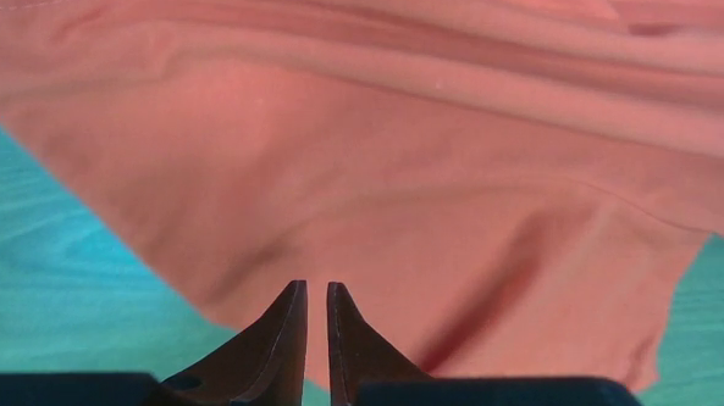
Prompt: from the fingertips, is the orange cloth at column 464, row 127 under 4.2 centimetres away
Response: no

